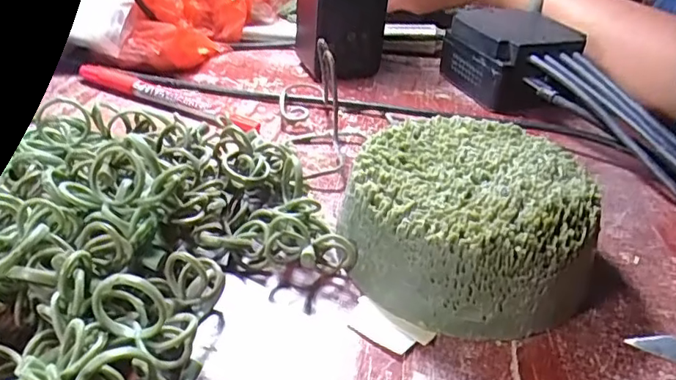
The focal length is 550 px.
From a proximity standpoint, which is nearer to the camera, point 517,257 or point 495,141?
point 517,257

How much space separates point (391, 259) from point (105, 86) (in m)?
0.255

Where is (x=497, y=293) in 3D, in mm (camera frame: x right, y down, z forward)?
(58, 37, 202)

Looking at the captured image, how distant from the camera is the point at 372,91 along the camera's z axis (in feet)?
1.313

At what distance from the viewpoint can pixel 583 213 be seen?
0.700ft

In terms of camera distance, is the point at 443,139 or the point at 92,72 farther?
the point at 92,72

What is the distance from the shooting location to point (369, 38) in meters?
0.408

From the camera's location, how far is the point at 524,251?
0.197m

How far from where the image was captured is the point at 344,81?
1.350 feet

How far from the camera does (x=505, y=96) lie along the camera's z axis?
37.2 centimetres

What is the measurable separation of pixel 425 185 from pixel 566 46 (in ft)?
0.686

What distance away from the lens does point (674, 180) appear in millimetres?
289

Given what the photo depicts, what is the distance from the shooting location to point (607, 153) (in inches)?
13.09

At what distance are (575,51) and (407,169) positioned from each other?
204 mm

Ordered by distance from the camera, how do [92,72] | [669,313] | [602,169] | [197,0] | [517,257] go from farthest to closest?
1. [197,0]
2. [92,72]
3. [602,169]
4. [669,313]
5. [517,257]

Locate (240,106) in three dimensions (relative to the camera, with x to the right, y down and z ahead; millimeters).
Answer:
(-65, -55, 366)

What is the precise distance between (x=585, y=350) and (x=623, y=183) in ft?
0.475

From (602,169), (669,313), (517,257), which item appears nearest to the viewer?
(517,257)

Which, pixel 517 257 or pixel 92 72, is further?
pixel 92 72

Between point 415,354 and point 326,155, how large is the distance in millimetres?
145

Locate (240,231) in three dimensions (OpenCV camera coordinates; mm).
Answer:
(-41, 18, 235)

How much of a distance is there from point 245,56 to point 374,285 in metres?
0.277

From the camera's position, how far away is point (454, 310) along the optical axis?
20.6cm
